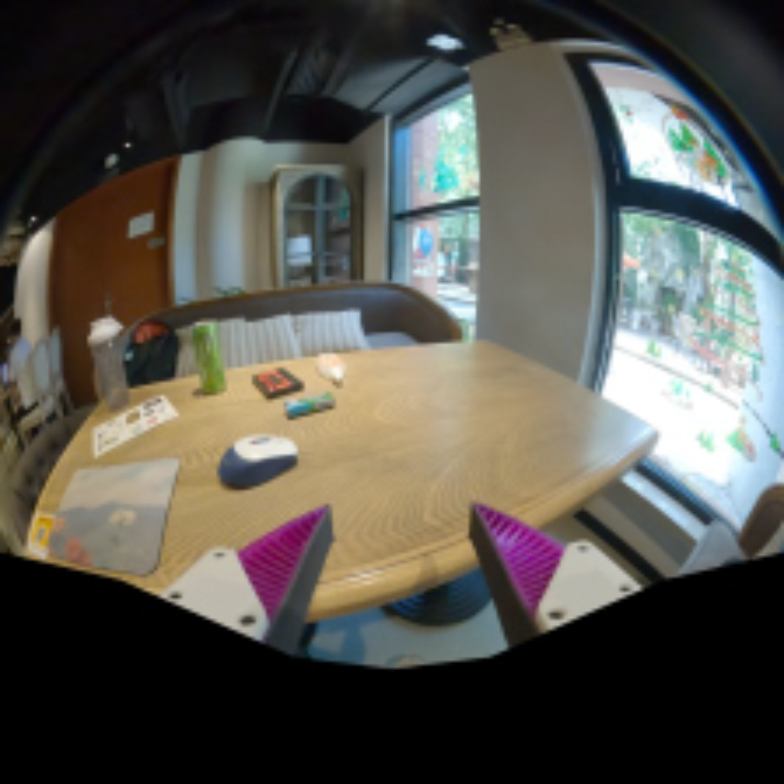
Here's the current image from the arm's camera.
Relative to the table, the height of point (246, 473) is 1.8 cm.
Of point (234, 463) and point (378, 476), point (378, 476) is lower.
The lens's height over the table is 24.7 cm.
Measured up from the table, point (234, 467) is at 2.6 cm.
